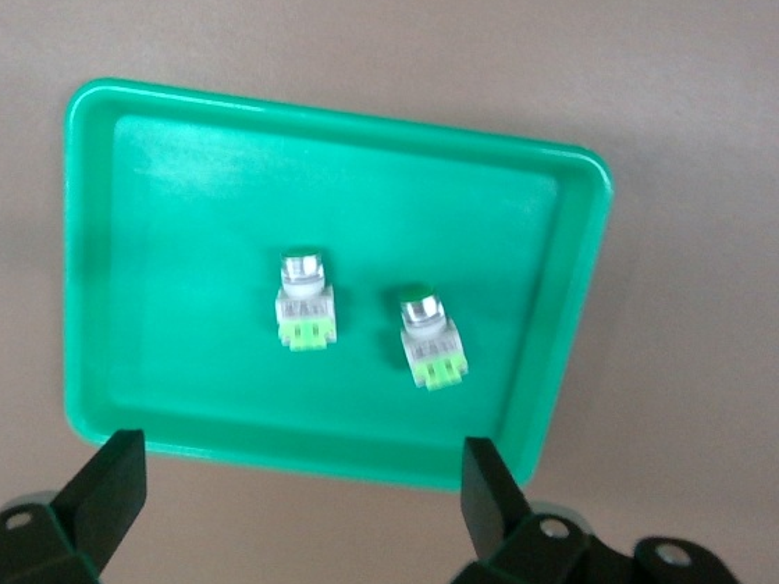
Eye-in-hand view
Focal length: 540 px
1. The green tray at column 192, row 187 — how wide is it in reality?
0.338 m.
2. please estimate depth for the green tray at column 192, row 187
0.354 m.
